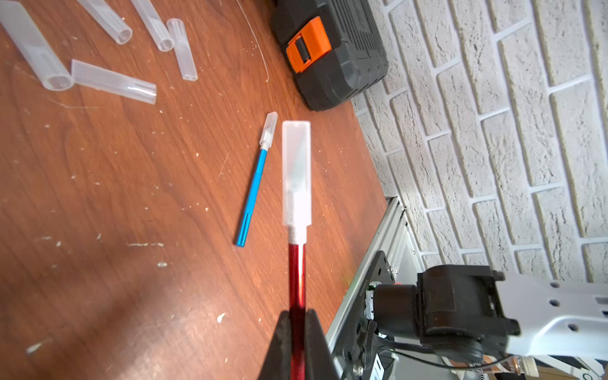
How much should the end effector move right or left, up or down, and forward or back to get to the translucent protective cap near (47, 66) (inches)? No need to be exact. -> Left: 5 in; up: 4 in; forward: 3 in.
